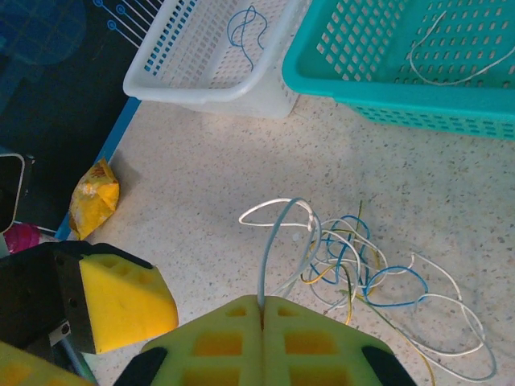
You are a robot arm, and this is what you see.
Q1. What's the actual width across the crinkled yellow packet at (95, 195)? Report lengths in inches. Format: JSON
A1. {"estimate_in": 3.0}

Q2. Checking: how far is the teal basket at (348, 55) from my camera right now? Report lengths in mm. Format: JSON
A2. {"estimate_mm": 288}

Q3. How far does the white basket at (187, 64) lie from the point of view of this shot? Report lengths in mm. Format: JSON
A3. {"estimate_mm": 480}

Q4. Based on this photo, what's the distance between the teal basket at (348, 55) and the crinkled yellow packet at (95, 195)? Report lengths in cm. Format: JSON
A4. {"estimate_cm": 42.8}

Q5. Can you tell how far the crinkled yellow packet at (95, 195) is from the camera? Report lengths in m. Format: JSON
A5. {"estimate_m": 0.505}

